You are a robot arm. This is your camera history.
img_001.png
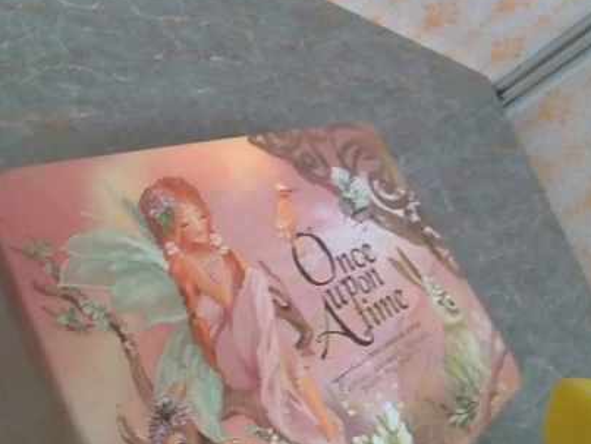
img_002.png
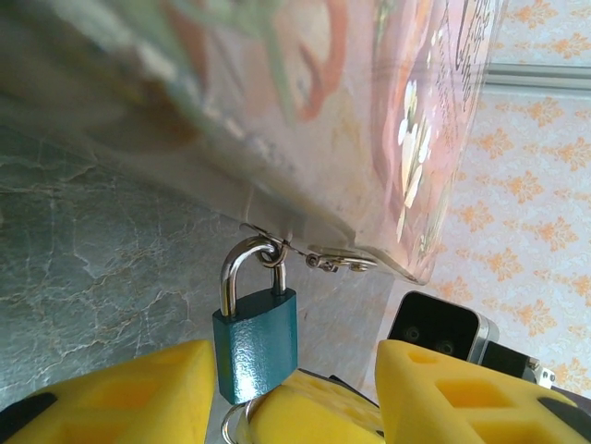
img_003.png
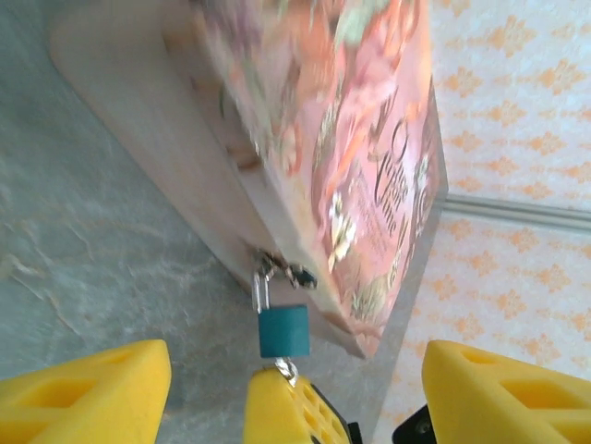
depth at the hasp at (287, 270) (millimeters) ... 174
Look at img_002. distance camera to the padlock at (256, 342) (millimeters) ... 96
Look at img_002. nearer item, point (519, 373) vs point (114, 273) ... point (114, 273)
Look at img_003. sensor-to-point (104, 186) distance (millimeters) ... 162
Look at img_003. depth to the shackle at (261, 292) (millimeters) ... 185
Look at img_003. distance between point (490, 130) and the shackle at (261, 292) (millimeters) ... 600
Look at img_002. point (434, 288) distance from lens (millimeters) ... 656
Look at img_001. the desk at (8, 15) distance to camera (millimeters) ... 332
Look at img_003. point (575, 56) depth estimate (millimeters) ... 460
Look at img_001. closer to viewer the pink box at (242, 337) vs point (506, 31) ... pink box at (242, 337)
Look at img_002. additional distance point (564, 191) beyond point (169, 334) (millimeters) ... 453
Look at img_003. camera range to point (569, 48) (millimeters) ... 454
